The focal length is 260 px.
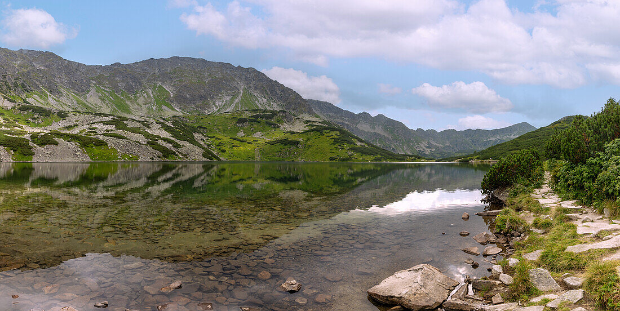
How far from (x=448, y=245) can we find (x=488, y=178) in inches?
1029

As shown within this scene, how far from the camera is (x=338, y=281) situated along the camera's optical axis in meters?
14.2

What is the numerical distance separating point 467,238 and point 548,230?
537cm

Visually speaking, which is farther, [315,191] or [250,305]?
[315,191]

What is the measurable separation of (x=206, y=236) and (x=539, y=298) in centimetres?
2082

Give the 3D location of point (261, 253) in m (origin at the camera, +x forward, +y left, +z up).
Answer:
(18.16, 3.31, -6.71)

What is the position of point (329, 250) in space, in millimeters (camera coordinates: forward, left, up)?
(18891, -1388, -6817)

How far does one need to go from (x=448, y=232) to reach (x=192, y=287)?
21.0 meters

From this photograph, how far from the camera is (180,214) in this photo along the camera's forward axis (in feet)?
97.0

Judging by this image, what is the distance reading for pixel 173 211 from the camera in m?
31.0

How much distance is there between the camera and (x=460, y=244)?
67.2ft

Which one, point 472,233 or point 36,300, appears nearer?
point 36,300

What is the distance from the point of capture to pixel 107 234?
2178cm

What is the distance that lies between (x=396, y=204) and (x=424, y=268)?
81.5 feet

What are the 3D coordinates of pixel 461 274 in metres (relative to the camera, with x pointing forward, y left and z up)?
(14.98, -8.60, -6.72)

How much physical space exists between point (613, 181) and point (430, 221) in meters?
13.7

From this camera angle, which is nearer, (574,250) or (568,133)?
(574,250)

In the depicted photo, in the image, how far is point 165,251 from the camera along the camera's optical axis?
18125 millimetres

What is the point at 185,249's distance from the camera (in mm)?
18516

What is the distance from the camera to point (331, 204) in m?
37.6

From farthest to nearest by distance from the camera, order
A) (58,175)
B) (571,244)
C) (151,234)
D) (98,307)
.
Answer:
1. (58,175)
2. (151,234)
3. (571,244)
4. (98,307)

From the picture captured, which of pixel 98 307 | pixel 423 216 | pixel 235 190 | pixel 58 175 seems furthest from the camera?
pixel 58 175

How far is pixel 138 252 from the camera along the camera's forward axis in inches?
708
